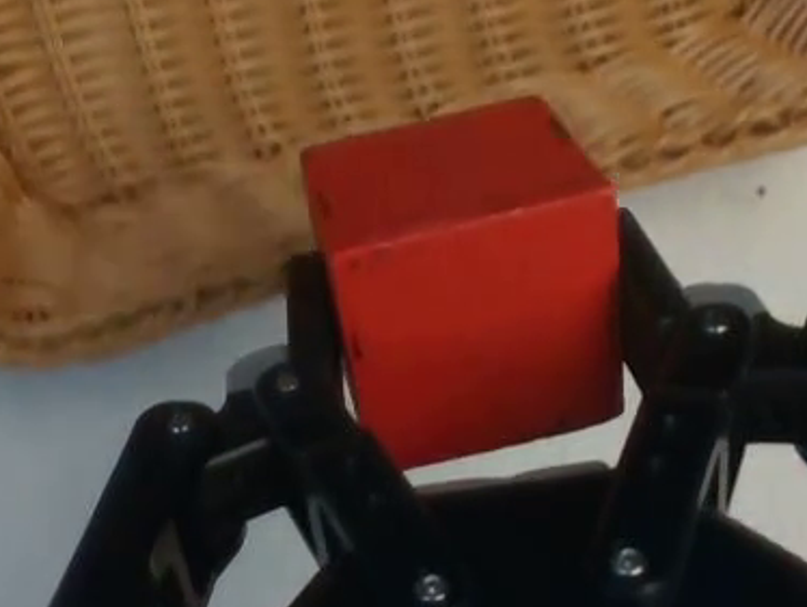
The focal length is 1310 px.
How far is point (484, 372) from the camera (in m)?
0.22
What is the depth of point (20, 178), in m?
0.39
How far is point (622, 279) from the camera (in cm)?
20.9
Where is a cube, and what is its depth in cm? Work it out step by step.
Position in the image: (471, 279)
Opposite edges: (336, 313), (620, 248)
Size in pixels = √((620 − 336)² + (313 − 248)²) = 291 px
True size ≈ 4.5 cm
Depth = focal length × true size ÷ size in pixels = 1310 × 4.5 ÷ 291 = 20.3 cm
